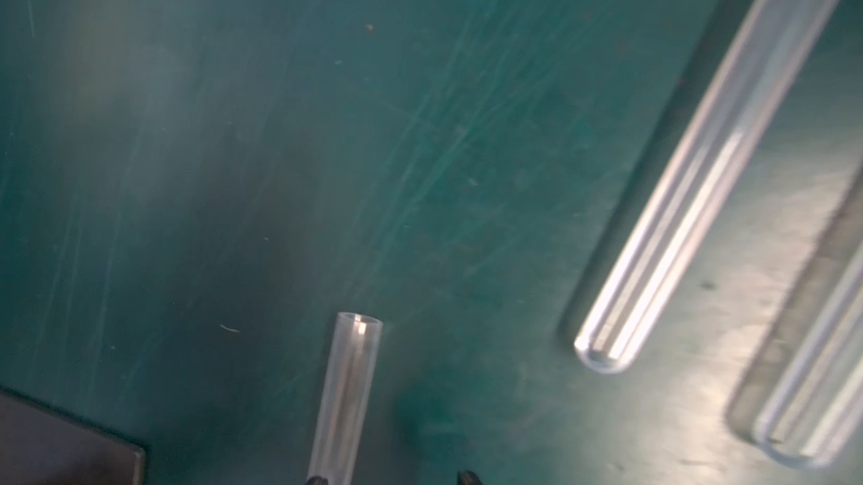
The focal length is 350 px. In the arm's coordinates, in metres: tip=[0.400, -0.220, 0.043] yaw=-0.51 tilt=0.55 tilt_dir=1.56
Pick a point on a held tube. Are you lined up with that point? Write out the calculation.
Held tube: at (345, 405)
Going straight down, the gripper lands at: (412, 440)
Offset right in the image ≈ -0.025 m
Offset up in the image ≈ 0.010 m
Image right, in the arm's axes = (cos(yaw), sin(yaw)) = (cos(-0.51), sin(-0.51)) = (0.873, -0.488)
Image up, in the arm's axes = (-sin(yaw), cos(yaw)) = (0.488, 0.873)
Move = offset right · image right + offset up · image up = -0.025 · (0.873, -0.488) + 0.010 · (0.488, 0.873) = (-0.017, 0.021) m
Goal = tip + move = (0.400, -0.220) + (-0.017, 0.021) = (0.383, -0.199) m
Length of the move = √((-0.017)² + 0.021²) = 0.027 m
Lined up (within 0.02 m)? 0.027 ≥ 0.02, so no
